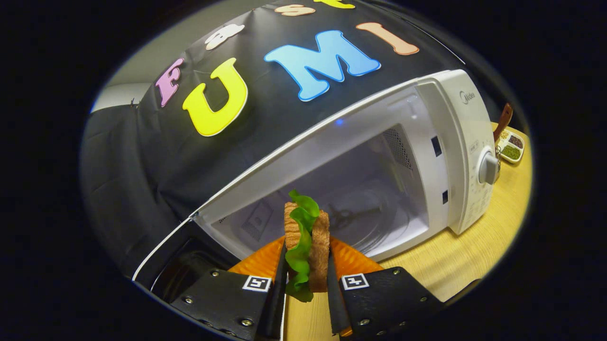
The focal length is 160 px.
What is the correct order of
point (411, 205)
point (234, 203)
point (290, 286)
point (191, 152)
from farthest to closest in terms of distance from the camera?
point (191, 152) > point (411, 205) > point (234, 203) > point (290, 286)

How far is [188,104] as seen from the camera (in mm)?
440

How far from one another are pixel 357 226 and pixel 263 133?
0.40m

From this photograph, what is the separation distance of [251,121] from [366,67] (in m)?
0.44

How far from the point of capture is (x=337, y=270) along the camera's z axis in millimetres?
78

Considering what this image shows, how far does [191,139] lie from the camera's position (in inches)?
19.19

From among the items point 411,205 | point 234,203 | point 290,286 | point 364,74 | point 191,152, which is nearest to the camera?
point 290,286

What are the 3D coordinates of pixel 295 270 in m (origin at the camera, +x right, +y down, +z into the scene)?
(-0.007, 0.079, 0.088)

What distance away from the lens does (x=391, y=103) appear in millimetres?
96

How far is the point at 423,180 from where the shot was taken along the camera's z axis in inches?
5.05

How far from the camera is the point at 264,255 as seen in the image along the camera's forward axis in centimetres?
9.8

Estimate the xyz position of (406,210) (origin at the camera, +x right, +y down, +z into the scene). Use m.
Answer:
(0.169, 0.070, 0.207)

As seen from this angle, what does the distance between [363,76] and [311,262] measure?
53.9 centimetres

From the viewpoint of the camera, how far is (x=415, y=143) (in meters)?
0.11

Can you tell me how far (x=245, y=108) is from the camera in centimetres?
43.6

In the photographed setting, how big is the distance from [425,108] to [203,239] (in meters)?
0.30

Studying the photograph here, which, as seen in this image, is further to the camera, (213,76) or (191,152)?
(191,152)

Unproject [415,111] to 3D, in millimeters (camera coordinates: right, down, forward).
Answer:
(95, -61, 95)

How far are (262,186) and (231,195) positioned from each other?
4.2 cm

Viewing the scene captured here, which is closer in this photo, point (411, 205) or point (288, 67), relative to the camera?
point (411, 205)

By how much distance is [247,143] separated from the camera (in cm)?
47.3

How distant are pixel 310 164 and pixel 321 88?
0.40 meters

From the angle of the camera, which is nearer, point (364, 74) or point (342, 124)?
point (342, 124)
